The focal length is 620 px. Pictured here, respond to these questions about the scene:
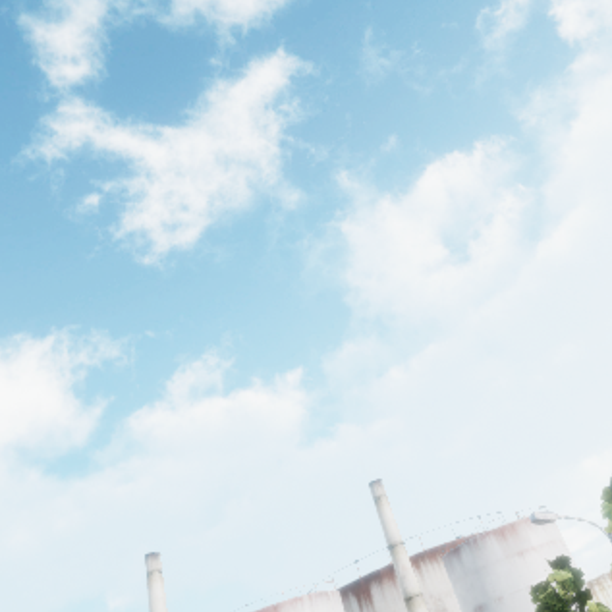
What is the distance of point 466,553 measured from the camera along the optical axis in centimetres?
6745

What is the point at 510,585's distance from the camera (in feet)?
210

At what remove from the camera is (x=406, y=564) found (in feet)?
215

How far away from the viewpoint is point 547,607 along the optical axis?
35.6 meters

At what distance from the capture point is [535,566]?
64.4 meters

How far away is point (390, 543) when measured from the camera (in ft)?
219

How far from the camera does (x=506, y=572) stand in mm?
64629

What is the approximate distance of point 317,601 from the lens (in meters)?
64.5
